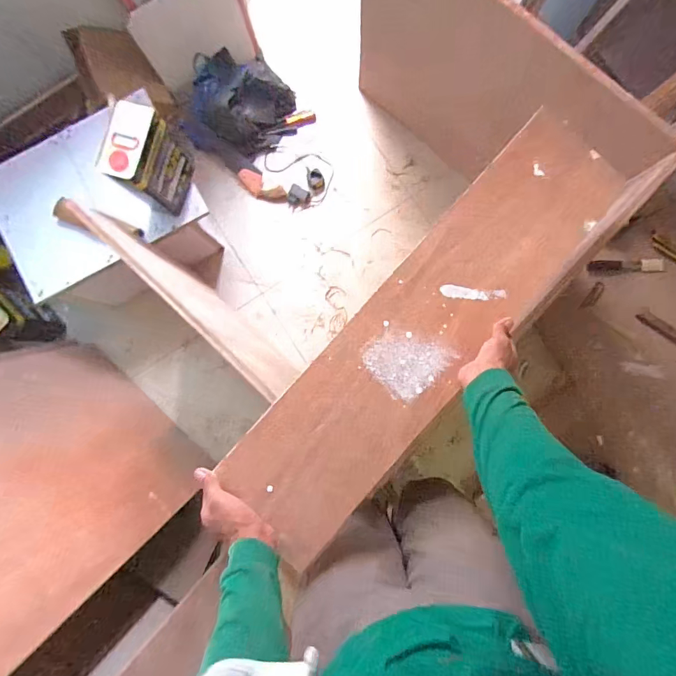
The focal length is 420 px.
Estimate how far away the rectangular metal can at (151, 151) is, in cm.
99.9
